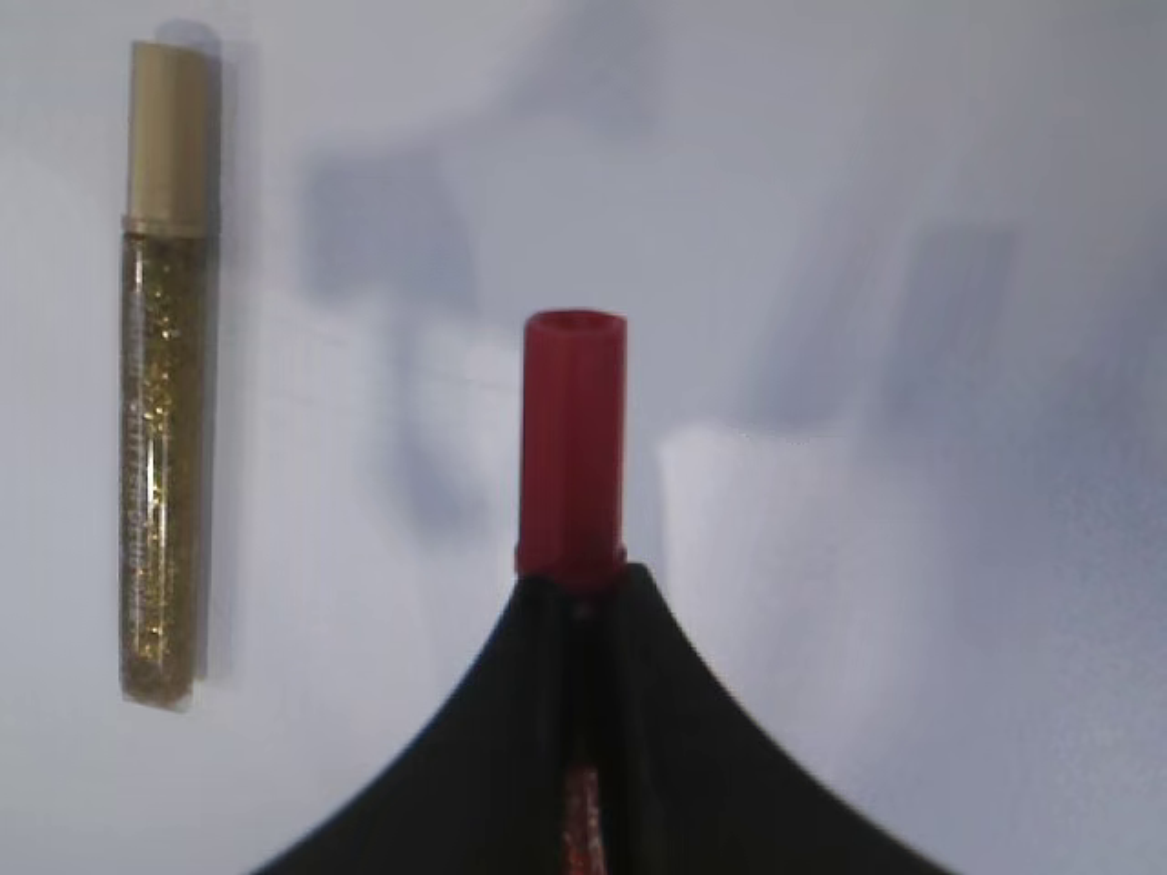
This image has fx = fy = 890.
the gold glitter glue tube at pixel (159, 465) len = 128 mm.
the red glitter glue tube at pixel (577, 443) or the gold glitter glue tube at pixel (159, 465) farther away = The gold glitter glue tube.
